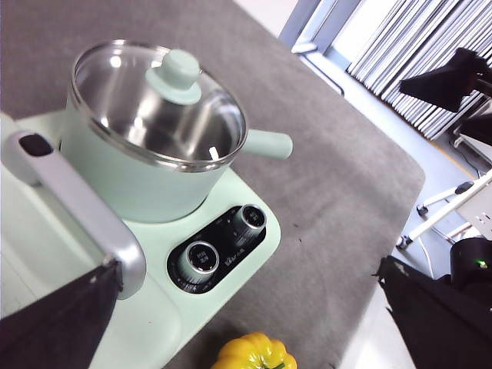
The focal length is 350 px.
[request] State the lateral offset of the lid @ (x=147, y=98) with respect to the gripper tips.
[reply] 0.090 m left
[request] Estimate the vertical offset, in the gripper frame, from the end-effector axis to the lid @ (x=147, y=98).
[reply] 0.036 m up
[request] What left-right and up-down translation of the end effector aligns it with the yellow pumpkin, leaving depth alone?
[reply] 0.001 m left; 0.177 m down
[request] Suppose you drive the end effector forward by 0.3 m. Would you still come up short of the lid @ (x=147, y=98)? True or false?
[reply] false
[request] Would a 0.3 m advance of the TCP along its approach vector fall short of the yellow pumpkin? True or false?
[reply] false
